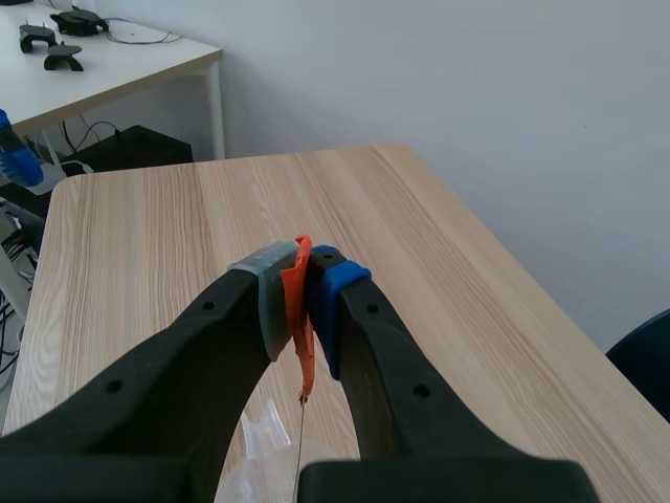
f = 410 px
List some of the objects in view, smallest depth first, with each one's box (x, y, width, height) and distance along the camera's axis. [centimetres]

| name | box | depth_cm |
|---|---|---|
| clear plastic container | [215, 401, 120, 102] | 31.8 |
| black chair | [607, 310, 63, 112] | 51.0 |
| white table | [0, 4, 225, 155] | 78.4 |
| black electronic device | [44, 42, 40, 29] | 87.4 |
| black electronic device | [19, 23, 39, 30] | 93.2 |
| black electronic device | [50, 7, 59, 30] | 103.1 |

